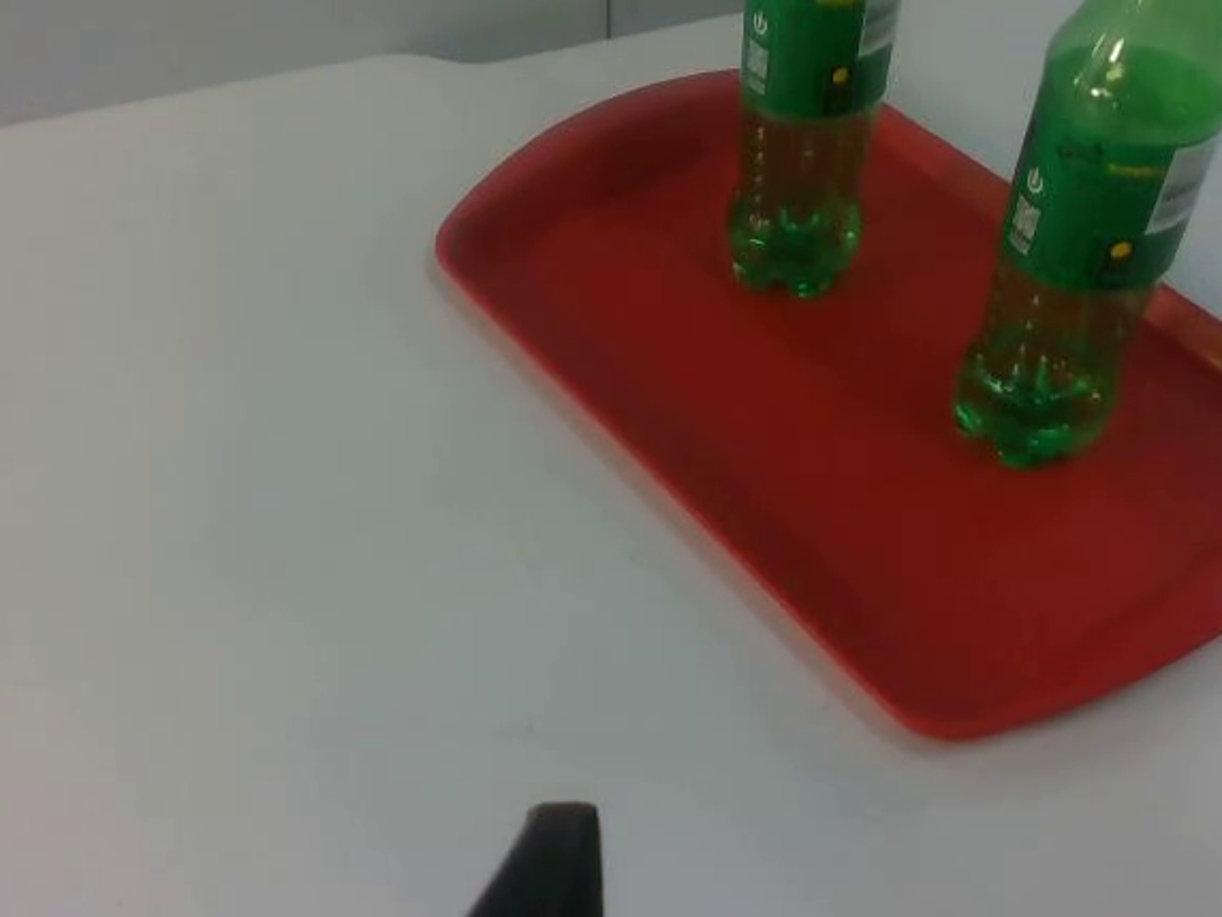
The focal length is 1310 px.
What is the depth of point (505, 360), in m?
0.578
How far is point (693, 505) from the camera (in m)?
0.511
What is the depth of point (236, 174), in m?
0.665
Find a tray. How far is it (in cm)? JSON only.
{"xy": [992, 599], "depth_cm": 49.5}
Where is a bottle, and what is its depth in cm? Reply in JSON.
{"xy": [1137, 92], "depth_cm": 41.8}
